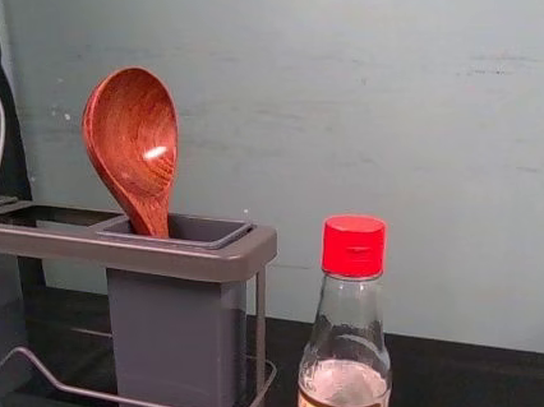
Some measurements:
I need the width of the red cap. (in centimeters) Round it. Leave out the unit.
3
Tell me the distance from the viewpoint to the red cap. (in centimeters) Round it. Leave out the unit.
22
What is the distance between the camera and the spoon (centimeters)? Round it. Leave out the unit.
26
